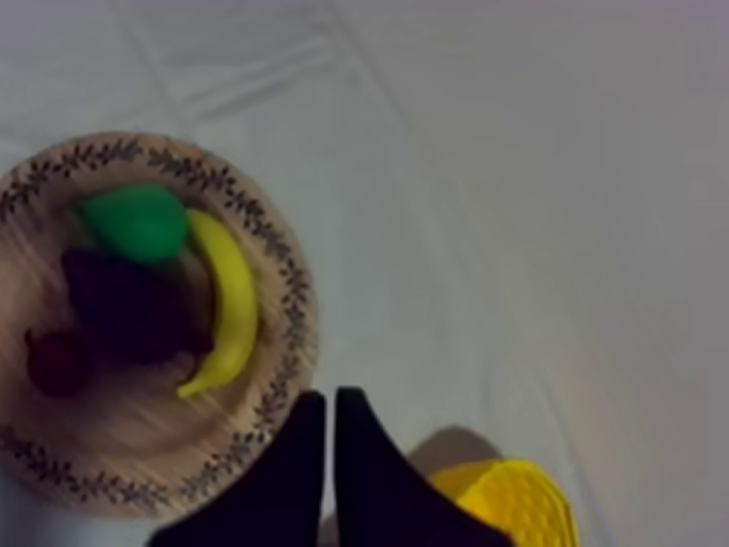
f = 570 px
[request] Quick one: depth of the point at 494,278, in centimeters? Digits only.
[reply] 55.9
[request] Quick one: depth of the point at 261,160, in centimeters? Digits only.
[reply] 46.9
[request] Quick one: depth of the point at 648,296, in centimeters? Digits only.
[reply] 46.5
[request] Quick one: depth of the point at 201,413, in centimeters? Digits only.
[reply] 40.7
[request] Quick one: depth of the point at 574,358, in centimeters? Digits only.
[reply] 54.8
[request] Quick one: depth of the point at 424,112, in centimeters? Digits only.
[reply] 54.0
